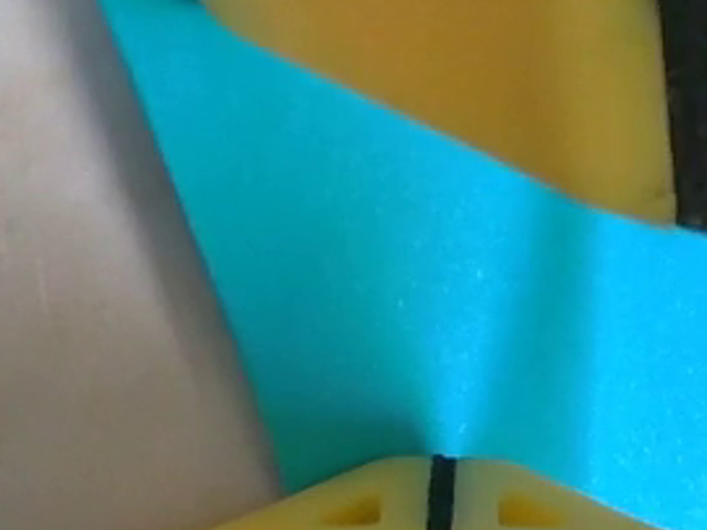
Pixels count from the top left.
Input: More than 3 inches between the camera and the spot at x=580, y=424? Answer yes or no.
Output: yes
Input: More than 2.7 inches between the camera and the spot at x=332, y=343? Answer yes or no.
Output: yes
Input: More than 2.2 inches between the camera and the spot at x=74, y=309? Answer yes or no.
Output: yes
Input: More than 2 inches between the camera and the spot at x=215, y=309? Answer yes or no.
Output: yes
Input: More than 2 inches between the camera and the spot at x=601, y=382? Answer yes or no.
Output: yes
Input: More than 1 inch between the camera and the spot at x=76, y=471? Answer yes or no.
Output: yes
